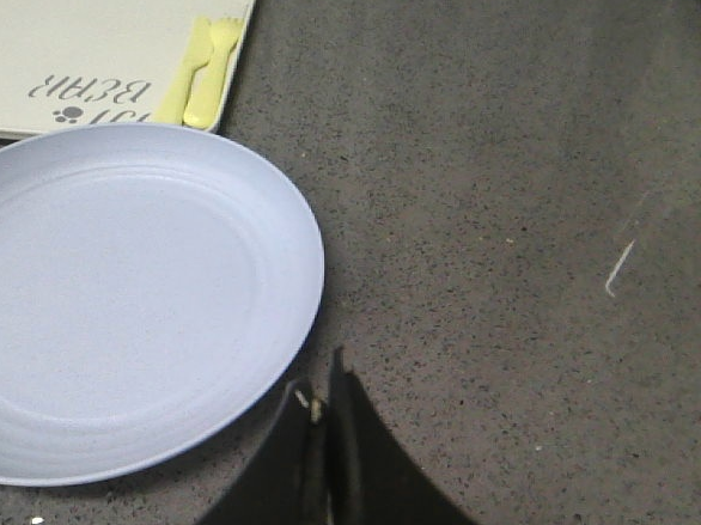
Question: Exercise: find the lateral displacement from the fingertips to the yellow utensil located at (200,115).
Answer: 84 millimeters left.

Question: What lateral offset do the fingertips have to make up to be aligned with the plate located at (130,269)?
Answer: 106 millimeters left.

Question: How far does the hand have to reach forward to get level with the plate?
Answer: 207 millimeters.

Question: To point my fingers straight at the yellow utensil located at (200,115), up or down in my image?
Answer: Up.

Question: The yellow utensil located at (200,115): how far in front of the fingers, along the direction the hand points?
Answer: 320 millimeters.

